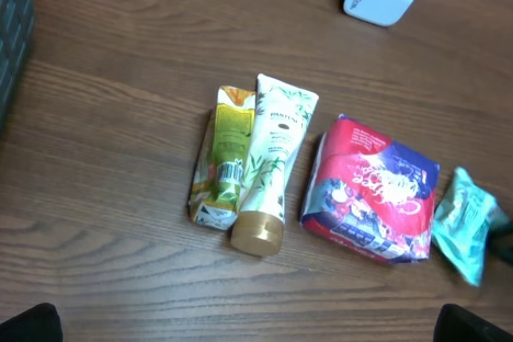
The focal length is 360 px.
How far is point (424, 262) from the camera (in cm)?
41.6
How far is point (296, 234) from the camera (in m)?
0.381
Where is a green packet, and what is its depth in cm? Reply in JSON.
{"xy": [219, 174], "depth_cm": 31.1}
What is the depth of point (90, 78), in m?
0.370
